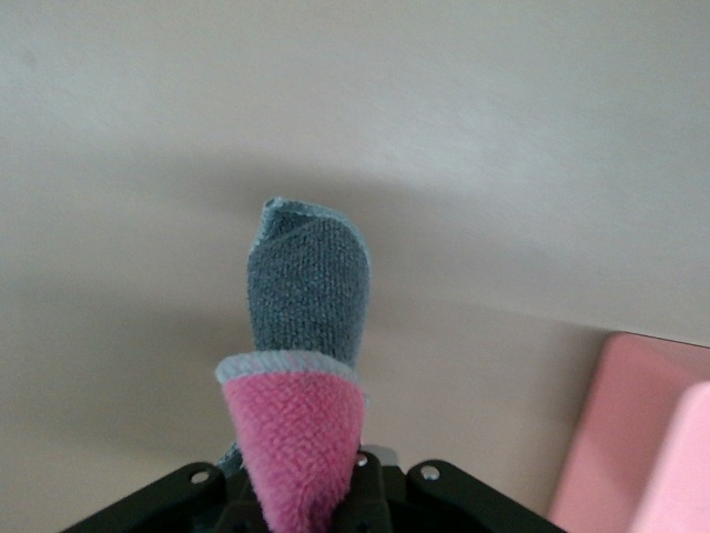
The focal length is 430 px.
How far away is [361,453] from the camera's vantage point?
0.119m

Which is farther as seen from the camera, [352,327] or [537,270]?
[537,270]

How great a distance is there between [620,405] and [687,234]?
5.24 inches

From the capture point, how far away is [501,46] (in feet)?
0.934

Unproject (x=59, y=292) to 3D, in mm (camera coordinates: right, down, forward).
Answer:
(-243, 20, 346)

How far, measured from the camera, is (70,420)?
1.213 ft

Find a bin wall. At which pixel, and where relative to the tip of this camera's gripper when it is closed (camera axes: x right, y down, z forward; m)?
[632, 433], offset (0.173, 0.038, 0.088)

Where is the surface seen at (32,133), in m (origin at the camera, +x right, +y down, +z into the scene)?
(-0.245, -0.101, 0.320)

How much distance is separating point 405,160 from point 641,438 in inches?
8.84

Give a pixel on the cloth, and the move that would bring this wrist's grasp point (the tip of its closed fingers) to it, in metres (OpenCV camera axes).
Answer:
(302, 366), offset (-0.004, -0.034, -0.052)

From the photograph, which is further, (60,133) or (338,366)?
(60,133)

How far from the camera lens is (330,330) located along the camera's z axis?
0.137 meters

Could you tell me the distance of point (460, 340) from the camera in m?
0.329

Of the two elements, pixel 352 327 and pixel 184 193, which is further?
pixel 184 193

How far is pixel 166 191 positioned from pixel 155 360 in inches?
5.46

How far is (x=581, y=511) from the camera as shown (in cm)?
28.8

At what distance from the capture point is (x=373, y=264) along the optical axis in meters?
0.322

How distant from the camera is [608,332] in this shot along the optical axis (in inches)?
12.57

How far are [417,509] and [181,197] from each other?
28.5 centimetres
